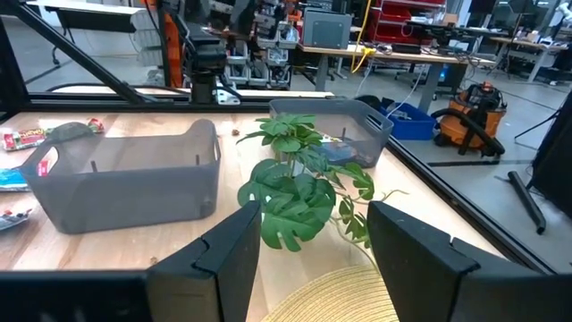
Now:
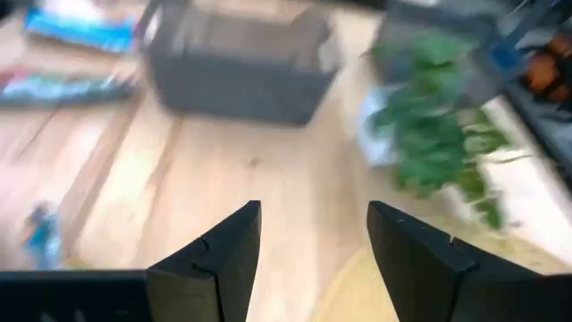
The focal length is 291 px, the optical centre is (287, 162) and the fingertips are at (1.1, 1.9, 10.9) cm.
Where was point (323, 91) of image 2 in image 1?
[215, 179]
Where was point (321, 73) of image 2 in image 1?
[214, 165]
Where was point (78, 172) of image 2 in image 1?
out of view
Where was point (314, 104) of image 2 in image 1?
[207, 193]
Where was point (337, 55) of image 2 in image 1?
[219, 148]
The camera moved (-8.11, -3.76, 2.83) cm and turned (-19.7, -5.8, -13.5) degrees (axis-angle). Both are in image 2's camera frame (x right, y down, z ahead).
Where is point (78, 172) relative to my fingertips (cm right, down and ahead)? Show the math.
Match in image 1: out of view, so can't triangulate
Estimated depth ~ 24.7 cm
Right of the camera ~ -18.0 cm
Down from the camera ~ 0.8 cm
Offset = (right, down, depth) - fingertips = (-18.0, 0.8, 24.7) - (1.1, 1.9, 10.9) = (-19.1, -1.1, 13.8) cm
Between the fingers? no
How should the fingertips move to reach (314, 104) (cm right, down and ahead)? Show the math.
Match in image 1: (207, 193)
Lens distortion: small
Without the rotation = (207, 193) rotated by (19.7, 5.8, 13.5) degrees = (243, 76)
Shift in x = 243 - 314 = -71 px
Pixels from centre = 243 - 287 = -44 px
Depth = (focal length * move right - pixels from centre * move ahead) / shift = (291 * (-8.11) - (-44) * 2.83) / (-71) = (-2360.01 - (-124.52)) / (-71) = -2235.49 / (-71) = 31.5 cm
Right of the camera = (x - centre x) * depth / focal length = (314 - 287) * 31.5 / 291 = 2.9 cm
Down from the camera = (y - centre y) * depth / focal length = (104 - 162) * 31.5 / 291 = -6.3 cm
Offset = (right, down, depth) - fingertips = (2.9, -6.3, 31.5) - (1.1, 1.9, 10.9) = (1.8, -8.2, 20.6) cm
Between the fingers? no
